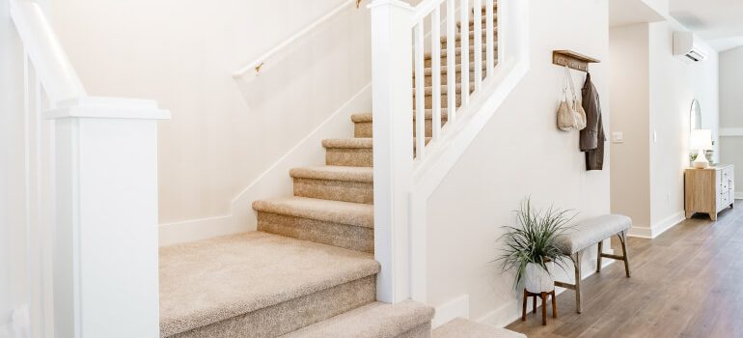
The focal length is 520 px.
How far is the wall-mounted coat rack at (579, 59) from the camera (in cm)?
369.5
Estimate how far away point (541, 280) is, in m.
2.910
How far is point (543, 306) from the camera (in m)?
2.963
